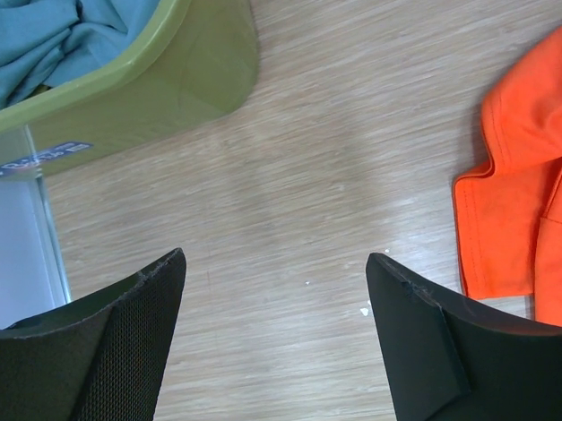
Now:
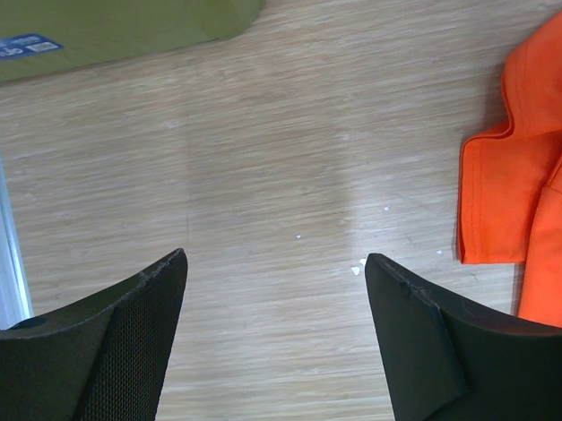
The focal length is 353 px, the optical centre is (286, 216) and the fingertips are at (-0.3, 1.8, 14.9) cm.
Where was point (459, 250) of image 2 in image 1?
[463, 285]
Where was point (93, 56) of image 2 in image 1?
[119, 146]
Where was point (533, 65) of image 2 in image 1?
[509, 102]
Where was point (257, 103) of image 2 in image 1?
[259, 165]
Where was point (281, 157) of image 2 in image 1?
[285, 211]
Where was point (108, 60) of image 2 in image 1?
[132, 146]
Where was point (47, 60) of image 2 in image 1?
[83, 154]
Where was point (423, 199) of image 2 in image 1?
[422, 239]
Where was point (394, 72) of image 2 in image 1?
[379, 123]
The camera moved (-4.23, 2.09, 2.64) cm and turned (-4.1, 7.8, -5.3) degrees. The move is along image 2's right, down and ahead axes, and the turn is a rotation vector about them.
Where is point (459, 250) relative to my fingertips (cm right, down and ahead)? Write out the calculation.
In image 1: (463, 285)
Lens distortion: small
With the camera's turn undone = (463, 285) rotated by (4.1, -7.8, 5.3) degrees = (399, 269)
Disparity in x = 399 − 459 = -60 px
Pixels from centre = 399 − 286 = 113 px
Depth = (focal length × move right − pixels from centre × move ahead) ÷ disparity = (353 × (-4.23) − 113 × 2.64) ÷ (-60) = (-1493.19 − 298.32) ÷ (-60) = -1791.51 ÷ (-60) = 29.9 cm
Right of the camera = (x − centre x) × depth ÷ focal length = (459 − 286) × 29.9 ÷ 353 = 14.7 cm
Down from the camera = (y − centre y) × depth ÷ focal length = (250 − 216) × 29.9 ÷ 353 = 2.9 cm
Offset = (right, down, depth) − fingertips = (14.7, 2.9, 29.9) − (-0.3, 1.8, 14.9) = (15.0, 1.1, 15.0) cm
Between the fingers? no
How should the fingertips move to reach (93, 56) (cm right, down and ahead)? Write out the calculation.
In image 1: (119, 146)
Lens distortion: small
With the camera's turn undone = (119, 146) rotated by (4.1, -7.8, 5.3) degrees = (61, 94)
Disparity in y = 94 − 56 = 38 px
Pixels from centre = 94 − 216 = -122 px
Depth = (focal length × move down − pixels from centre × move ahead) ÷ disparity = (353 × 2.09 − (-122) × 2.64) ÷ 38 = (737.77 − (-322.08)) ÷ 38 = 1059.85 ÷ 38 = 27.9 cm
Right of the camera ≈ -15.5 cm
Down from the camera ≈ -12.8 cm
Offset = (right, down, depth) − fingertips = (-15.5, -12.8, 27.9) − (-0.3, 1.8, 14.9) = (-15.2, -14.6, 13.0) cm
Between the fingers? no
